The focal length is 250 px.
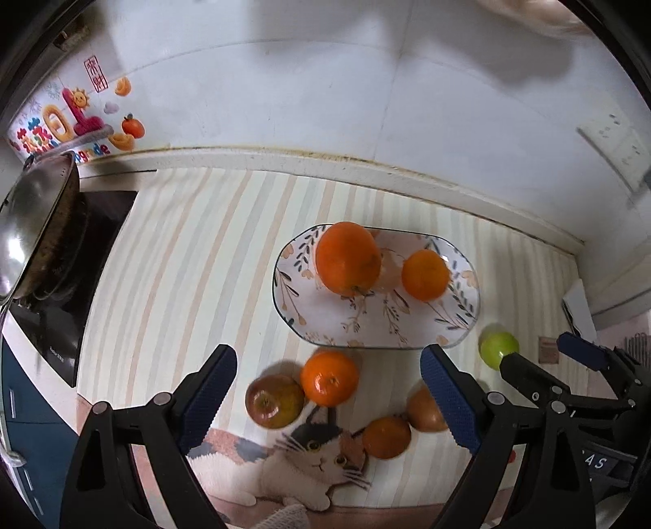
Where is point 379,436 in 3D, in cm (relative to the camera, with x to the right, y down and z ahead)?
(5.5, 17.0, 22.1)

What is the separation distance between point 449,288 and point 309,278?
198 mm

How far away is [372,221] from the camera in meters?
0.369

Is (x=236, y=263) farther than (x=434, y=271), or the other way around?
(x=236, y=263)

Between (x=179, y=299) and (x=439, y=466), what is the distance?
0.434 m

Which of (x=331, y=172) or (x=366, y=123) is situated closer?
(x=366, y=123)

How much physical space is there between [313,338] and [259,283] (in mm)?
108

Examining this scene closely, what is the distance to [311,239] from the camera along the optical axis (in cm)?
32.8

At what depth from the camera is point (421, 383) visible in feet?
0.939

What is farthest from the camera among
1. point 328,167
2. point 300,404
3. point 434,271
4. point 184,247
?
point 328,167

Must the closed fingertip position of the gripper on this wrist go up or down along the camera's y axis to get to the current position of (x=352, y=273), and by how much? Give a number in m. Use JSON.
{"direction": "up", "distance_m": 0.037}

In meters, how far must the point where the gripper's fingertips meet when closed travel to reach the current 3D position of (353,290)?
0.146

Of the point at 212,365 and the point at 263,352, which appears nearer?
the point at 212,365

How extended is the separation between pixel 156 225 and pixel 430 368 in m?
0.438

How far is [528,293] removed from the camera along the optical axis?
340 millimetres

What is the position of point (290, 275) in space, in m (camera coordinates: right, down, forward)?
(-0.046, 0.000, 0.314)

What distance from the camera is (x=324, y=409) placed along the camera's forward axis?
272 mm

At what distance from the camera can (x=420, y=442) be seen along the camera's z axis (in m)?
0.256

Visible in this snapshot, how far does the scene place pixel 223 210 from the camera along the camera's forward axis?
0.364 m

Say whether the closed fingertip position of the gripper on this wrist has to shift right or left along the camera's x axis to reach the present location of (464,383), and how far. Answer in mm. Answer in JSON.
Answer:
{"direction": "right", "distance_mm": 52}

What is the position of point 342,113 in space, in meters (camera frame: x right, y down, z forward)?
(0.021, -0.215, 0.281)

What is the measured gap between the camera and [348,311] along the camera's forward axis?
310mm

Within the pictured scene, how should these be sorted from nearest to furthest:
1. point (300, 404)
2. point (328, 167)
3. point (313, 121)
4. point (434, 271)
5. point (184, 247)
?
point (300, 404), point (434, 271), point (313, 121), point (184, 247), point (328, 167)

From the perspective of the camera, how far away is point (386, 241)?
0.335 m

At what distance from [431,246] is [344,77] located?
0.843 ft

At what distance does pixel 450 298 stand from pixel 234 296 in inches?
11.72

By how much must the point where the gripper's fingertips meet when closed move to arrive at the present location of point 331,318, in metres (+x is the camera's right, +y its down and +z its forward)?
(0.007, 0.018, 0.174)
